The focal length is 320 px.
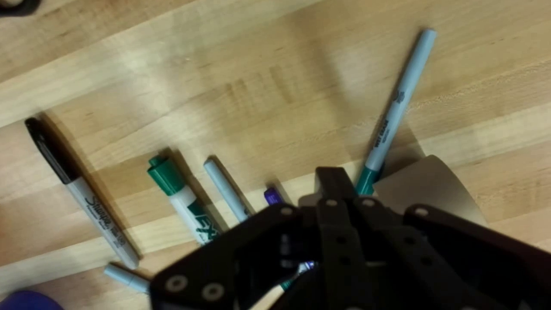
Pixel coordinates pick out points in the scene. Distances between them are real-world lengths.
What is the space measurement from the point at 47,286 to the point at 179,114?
0.687ft

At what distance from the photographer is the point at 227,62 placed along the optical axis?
0.207 meters

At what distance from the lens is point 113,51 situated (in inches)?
8.17

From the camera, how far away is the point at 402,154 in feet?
0.722

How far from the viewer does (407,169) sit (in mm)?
195

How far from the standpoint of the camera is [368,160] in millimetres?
216

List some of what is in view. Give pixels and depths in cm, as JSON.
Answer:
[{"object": "black-capped marker", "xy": [82, 189], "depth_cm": 23.3}]

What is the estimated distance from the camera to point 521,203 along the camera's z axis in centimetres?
22.7

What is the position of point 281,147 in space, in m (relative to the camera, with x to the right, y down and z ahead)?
(0.004, -0.006, 0.225)

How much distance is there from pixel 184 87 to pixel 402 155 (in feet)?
0.517

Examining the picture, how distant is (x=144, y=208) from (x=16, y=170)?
10.0 cm

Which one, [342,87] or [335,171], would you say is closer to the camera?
[335,171]

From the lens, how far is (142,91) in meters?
0.216

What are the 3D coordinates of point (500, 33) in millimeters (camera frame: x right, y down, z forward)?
(136, -74, 191)

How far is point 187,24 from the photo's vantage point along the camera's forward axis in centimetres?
20.0

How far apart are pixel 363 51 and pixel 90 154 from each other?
0.676 feet

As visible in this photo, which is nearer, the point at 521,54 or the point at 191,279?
the point at 191,279

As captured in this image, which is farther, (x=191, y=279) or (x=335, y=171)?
(x=335, y=171)
